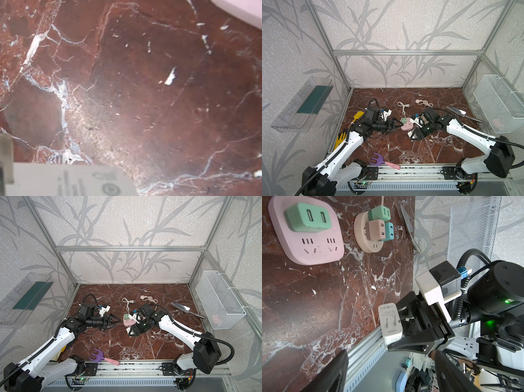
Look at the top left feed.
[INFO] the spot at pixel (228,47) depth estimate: 0.21 metres
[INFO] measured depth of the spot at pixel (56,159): 0.25 metres
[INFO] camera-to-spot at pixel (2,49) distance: 0.28 metres
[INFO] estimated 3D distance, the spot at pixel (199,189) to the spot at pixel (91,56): 0.13 metres
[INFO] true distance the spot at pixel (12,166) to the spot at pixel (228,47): 0.18 metres
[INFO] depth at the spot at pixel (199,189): 0.21 metres
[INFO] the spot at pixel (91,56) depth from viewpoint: 0.24 metres
